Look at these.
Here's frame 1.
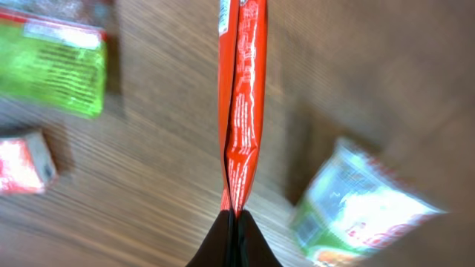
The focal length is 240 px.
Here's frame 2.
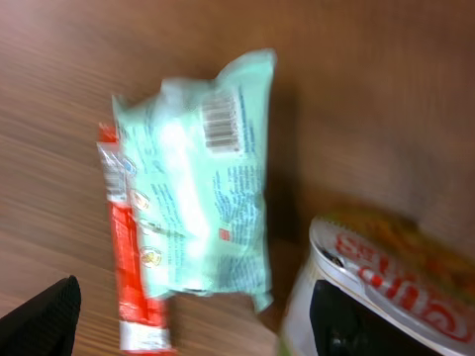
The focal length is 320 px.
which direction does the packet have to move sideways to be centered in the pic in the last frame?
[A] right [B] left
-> A
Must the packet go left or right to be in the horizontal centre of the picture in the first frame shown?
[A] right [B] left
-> B
